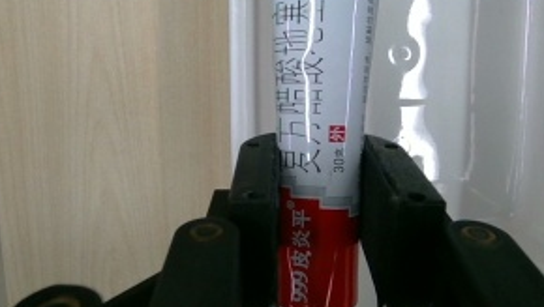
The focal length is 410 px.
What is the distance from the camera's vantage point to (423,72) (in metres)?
0.244

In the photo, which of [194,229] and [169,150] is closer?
[194,229]

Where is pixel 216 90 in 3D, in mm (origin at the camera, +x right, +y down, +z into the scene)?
(-33, -38, 246)

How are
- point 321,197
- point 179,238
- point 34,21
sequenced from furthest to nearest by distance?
point 34,21 → point 321,197 → point 179,238

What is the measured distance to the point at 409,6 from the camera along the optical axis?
238mm

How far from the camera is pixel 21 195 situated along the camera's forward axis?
25.3 cm

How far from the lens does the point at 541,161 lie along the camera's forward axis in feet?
0.834

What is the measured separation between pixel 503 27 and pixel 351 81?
0.206 meters

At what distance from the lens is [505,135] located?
25.1 centimetres

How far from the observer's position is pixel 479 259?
6.3 centimetres

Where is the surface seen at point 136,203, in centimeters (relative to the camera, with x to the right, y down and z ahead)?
(-8.4, 3.1, 25.5)

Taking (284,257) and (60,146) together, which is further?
(60,146)

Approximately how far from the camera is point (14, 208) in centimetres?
25.4

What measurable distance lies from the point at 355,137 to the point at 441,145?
7.17 inches

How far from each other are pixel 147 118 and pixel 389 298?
0.661 ft

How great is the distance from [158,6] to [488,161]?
22.4 cm

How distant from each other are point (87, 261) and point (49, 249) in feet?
0.079

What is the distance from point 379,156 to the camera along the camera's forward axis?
0.299 ft

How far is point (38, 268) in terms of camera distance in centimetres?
26.0

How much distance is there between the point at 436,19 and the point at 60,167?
245 mm

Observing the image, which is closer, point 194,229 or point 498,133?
point 194,229

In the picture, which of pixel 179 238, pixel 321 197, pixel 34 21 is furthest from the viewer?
pixel 34 21

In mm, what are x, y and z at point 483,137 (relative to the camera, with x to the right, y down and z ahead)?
(131, -10, 251)
